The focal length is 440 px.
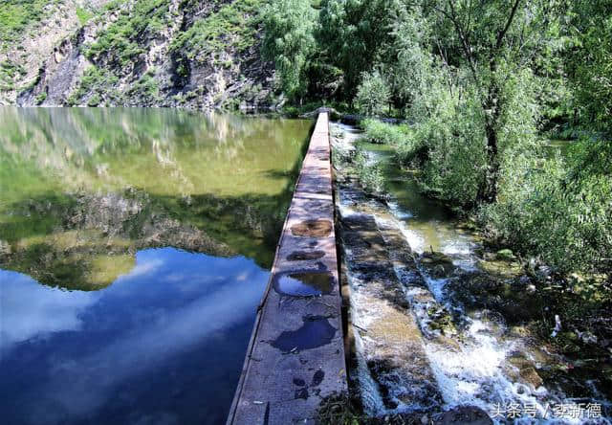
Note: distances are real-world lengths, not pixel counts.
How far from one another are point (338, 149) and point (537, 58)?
431 inches

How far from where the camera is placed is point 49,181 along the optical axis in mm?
15328

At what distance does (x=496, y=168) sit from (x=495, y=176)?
0.53ft

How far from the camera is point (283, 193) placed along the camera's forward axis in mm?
12805

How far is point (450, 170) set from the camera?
11.0 m

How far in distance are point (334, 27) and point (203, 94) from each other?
40.9 metres

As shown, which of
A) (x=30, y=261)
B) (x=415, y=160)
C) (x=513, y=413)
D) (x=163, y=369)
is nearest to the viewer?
(x=513, y=413)

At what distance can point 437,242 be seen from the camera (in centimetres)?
849

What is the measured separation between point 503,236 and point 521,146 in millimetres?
1910

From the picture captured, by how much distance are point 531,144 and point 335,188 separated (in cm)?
499

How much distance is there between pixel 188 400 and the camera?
14.3 feet

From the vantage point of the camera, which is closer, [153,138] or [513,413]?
[513,413]

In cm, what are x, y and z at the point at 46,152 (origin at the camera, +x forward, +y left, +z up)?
(2184, 1279, 294)

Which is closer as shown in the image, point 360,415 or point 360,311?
point 360,415

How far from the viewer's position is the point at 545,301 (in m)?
6.07

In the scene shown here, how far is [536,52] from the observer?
28.4ft

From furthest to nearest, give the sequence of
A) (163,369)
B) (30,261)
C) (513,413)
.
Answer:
(30,261) > (163,369) > (513,413)

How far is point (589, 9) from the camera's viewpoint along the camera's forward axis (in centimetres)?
550

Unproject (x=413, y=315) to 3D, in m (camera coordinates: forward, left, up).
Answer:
(5.62, -1.36, -1.30)

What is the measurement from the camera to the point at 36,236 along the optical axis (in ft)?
30.9

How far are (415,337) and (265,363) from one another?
2.09m

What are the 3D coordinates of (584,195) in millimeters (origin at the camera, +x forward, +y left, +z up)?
(5926, -3724, 224)

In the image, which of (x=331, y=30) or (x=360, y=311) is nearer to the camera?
(x=360, y=311)
